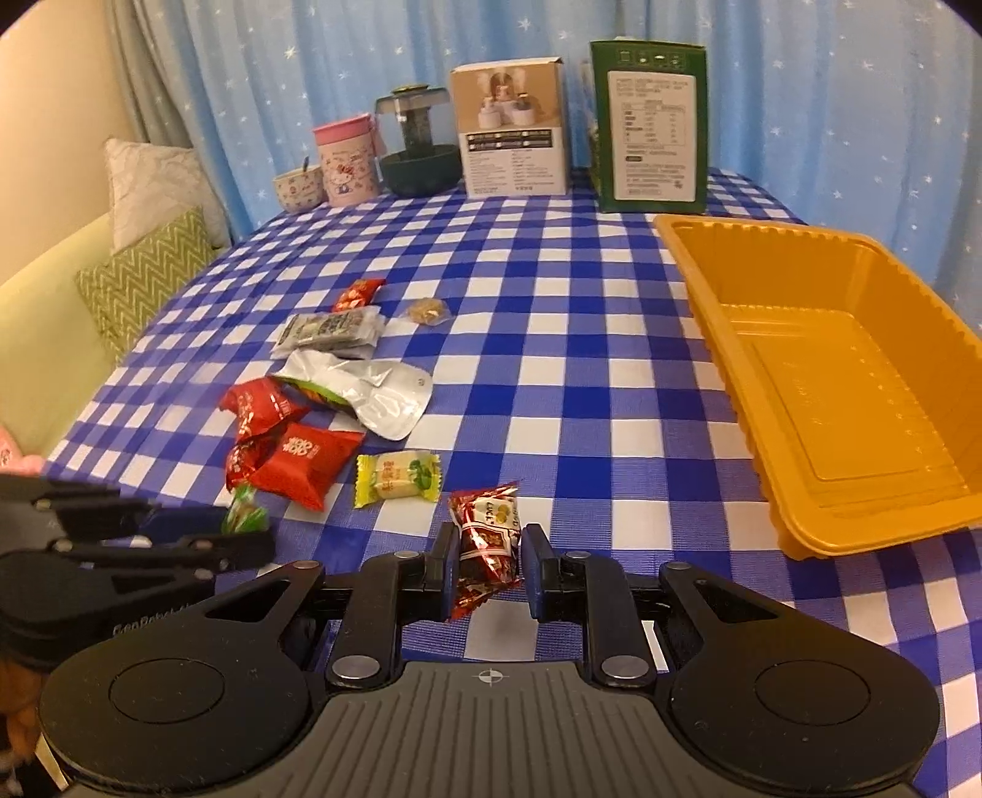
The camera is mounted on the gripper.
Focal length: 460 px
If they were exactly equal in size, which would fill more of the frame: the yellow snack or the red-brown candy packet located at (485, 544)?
the red-brown candy packet
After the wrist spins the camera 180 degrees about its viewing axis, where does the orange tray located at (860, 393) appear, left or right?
left
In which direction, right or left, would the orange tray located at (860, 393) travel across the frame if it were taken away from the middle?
right
